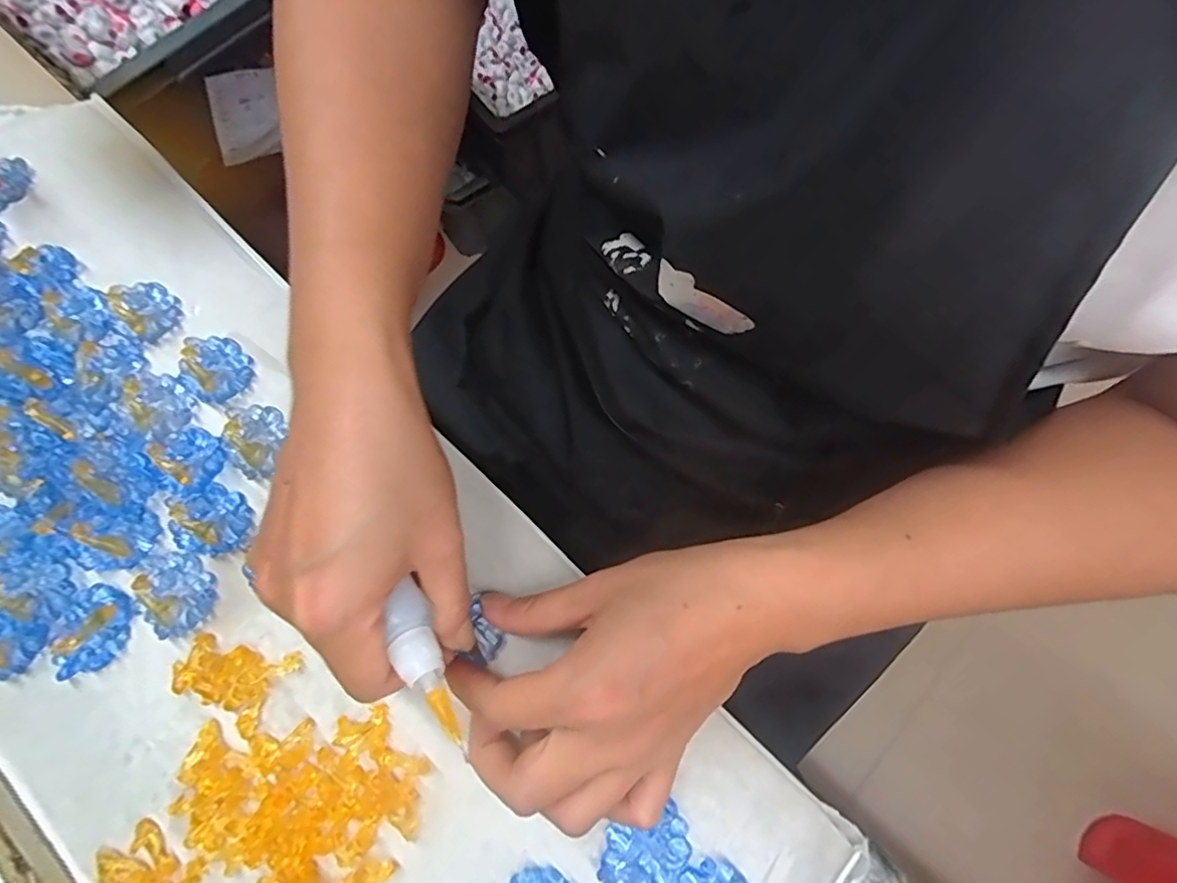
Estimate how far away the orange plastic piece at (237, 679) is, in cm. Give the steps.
Edge pixels: (174, 665), (261, 713)
Actual size ~ 4.1 cm
Size in pixels = sqrt((261 - 174)**2 + (713 - 665)**2) = 99 px
Focal length ~ 590 px
Distance from the camera = focal length * actual size / size in pixels = 590 * 4.1 / 99 = 24.4 cm
